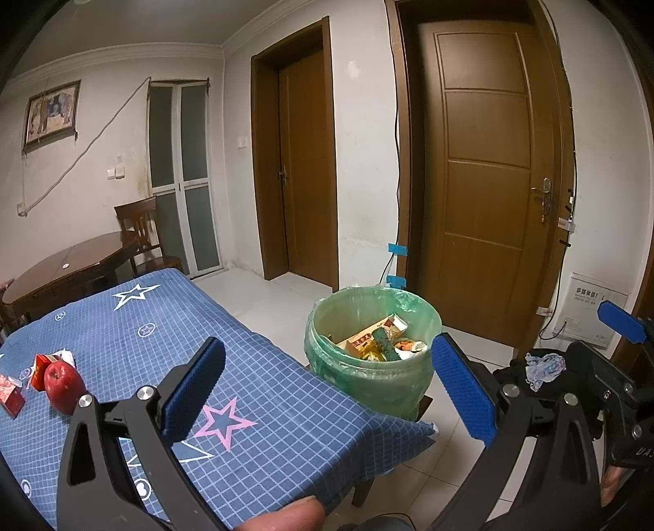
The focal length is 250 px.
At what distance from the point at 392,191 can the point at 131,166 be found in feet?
7.095

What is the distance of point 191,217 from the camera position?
2.238 metres

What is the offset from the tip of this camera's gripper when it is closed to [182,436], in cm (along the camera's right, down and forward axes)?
(-4.9, 2.0, -7.1)

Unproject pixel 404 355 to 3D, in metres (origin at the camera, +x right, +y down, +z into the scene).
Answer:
(0.146, 0.164, 0.455)

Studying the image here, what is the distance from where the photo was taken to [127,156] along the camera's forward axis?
4.891 ft

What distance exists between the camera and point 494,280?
1.249m

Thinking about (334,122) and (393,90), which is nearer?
(393,90)

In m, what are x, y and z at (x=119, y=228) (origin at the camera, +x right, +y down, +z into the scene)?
(-1.807, -0.371, 1.583)

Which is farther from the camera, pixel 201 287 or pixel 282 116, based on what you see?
pixel 201 287

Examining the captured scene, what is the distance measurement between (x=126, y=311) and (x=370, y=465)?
56.5 cm

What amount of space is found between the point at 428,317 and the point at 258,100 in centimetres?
219.9

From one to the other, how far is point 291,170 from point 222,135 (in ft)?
3.082

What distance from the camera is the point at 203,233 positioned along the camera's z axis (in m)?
2.387

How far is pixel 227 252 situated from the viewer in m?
2.620

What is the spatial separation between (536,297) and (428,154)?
1038 mm

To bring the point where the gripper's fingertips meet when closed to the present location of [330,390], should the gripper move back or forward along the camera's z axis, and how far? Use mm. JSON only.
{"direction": "forward", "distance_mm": 139}

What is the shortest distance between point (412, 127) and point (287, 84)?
1375mm

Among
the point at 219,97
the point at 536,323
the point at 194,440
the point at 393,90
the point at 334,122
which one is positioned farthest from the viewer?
the point at 219,97

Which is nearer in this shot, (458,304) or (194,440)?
(194,440)

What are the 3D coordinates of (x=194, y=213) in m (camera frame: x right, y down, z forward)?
(-1.369, -0.583, 2.248)

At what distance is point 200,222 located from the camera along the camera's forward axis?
231.7 cm

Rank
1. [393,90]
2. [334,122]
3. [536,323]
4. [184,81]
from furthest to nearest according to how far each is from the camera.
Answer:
1. [184,81]
2. [334,122]
3. [393,90]
4. [536,323]

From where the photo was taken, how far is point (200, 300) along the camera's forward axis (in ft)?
1.576

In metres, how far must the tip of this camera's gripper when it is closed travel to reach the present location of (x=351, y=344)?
0.364

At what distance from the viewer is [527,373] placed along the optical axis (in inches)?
33.96

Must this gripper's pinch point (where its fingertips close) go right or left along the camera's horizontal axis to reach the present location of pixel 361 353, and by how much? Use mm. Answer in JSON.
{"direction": "right", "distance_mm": 62}

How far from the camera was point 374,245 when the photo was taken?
1.492 metres
